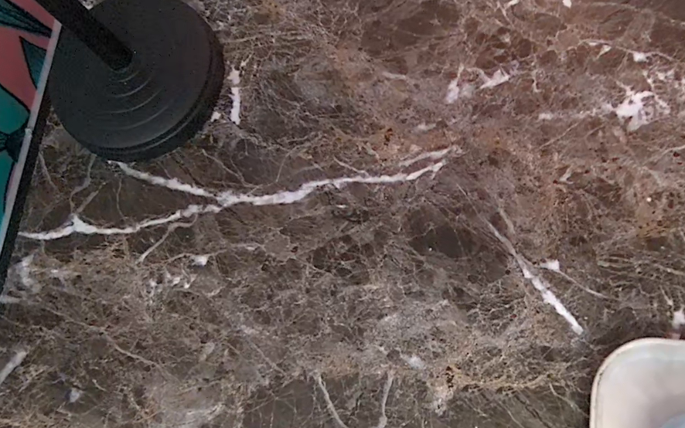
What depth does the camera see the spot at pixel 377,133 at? 14.0 inches
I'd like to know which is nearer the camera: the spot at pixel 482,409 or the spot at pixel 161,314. The spot at pixel 482,409
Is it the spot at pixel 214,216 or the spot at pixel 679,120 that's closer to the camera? The spot at pixel 679,120
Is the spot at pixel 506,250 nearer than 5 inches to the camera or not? No
